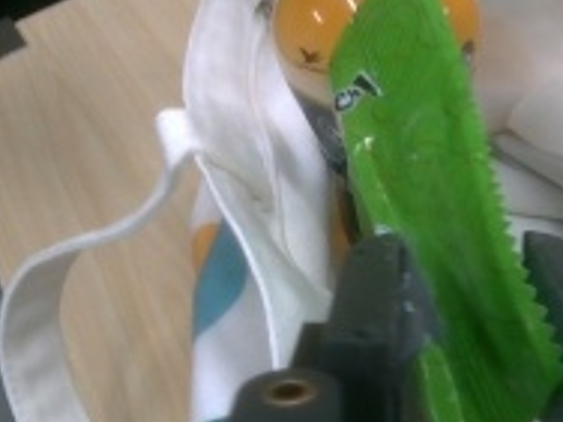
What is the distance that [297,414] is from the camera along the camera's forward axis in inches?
2.54

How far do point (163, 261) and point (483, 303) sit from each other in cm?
24.7

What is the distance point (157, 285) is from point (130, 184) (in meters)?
0.075

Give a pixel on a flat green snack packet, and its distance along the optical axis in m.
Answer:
(444, 211), 0.098 m

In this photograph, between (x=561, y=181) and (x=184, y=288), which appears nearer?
(x=561, y=181)

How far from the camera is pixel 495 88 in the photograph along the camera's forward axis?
28.8 centimetres

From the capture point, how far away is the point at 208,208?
0.946 ft

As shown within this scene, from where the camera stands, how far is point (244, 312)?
233 millimetres

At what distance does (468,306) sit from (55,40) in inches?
17.47

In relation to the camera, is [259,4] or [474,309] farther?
[259,4]

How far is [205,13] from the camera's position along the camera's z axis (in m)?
0.248

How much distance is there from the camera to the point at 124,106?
0.409 metres

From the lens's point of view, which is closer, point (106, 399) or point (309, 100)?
point (309, 100)

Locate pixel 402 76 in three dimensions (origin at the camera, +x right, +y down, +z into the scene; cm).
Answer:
(2.4, -2.6, 12.6)

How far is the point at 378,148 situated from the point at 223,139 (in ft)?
0.254

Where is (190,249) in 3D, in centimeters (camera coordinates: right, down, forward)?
(-4.1, 1.9, 31.9)

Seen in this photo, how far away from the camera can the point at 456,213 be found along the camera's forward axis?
9.3cm

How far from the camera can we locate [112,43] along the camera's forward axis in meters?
0.457
